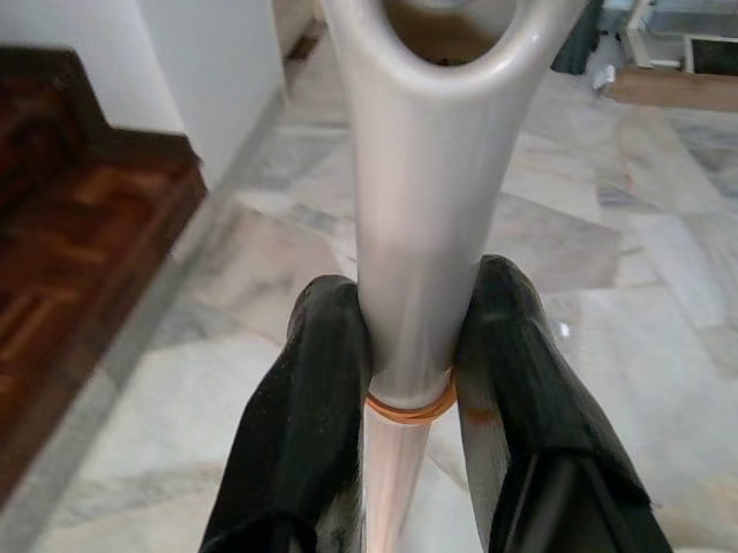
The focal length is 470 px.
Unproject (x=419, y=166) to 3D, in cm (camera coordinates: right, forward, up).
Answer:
(0.6, 6.0, 1.4)

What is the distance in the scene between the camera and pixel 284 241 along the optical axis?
1101 millimetres

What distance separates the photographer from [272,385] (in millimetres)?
66

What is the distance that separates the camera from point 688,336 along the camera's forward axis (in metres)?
0.914

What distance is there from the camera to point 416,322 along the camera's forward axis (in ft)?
0.260

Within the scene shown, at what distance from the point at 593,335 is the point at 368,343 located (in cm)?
94.6

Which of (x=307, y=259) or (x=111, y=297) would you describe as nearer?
(x=111, y=297)

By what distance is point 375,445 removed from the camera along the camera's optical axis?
0.118 metres

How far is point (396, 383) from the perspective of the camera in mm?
93

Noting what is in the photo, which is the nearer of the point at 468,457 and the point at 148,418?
the point at 468,457

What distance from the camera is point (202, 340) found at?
0.926 metres

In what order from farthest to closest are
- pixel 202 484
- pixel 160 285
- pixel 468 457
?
pixel 160 285
pixel 202 484
pixel 468 457

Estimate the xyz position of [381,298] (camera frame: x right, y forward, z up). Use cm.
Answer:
(0.1, 7.9, -0.4)

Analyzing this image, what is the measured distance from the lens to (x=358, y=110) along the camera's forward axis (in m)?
0.062

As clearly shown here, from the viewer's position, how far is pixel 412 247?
68mm

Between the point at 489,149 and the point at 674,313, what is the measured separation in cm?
107.7

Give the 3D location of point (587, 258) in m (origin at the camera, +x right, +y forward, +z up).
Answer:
(0.481, 1.047, 0.038)

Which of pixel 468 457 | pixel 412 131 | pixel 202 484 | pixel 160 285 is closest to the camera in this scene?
pixel 412 131

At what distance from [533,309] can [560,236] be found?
1098mm

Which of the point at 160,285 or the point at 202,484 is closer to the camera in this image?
the point at 202,484

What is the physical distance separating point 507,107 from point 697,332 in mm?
1074

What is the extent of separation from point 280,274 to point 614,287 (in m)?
0.717

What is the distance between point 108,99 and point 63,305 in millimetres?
440
